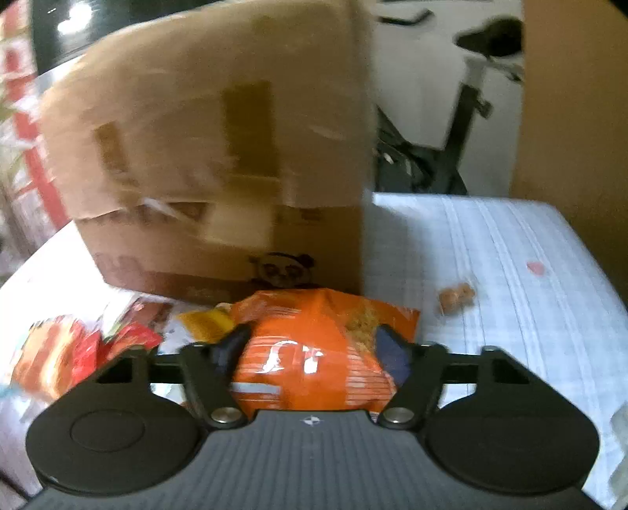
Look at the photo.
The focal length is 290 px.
The picture puts the point at (395, 261) at a depth of 26.6 cm.
Seen from the camera, the point at (82, 248) lies further off than the point at (215, 304) by about 12.5 cm.
The point at (239, 90) is at a depth of 12.3 cm.
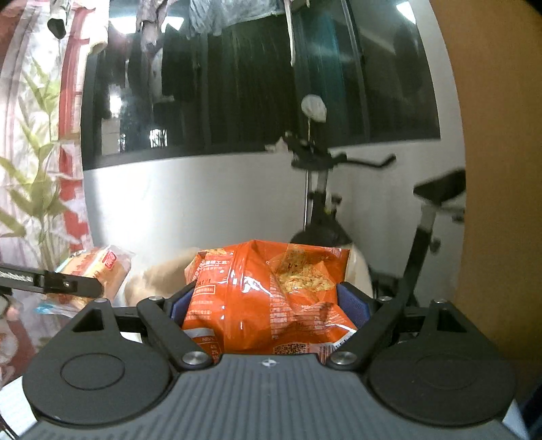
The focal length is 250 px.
The picture puts the point at (154, 36) at a depth of 87.2 cm.
Seen from the camera, the point at (261, 53) lies further off than the point at (195, 197) by about 24.1 cm.
The point at (327, 126) is at a depth of 157.0 cm.
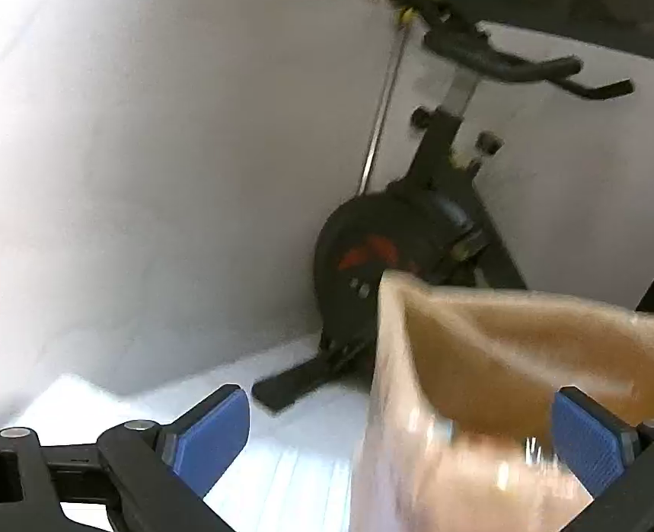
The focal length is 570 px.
The picture puts the point at (469, 135) at a depth of 116.1 cm.
Seen from the camera, the point at (369, 300) lies further off than the point at (652, 237) by about 23.8 cm.
The point at (507, 149) is at a depth of 133.8 cm.
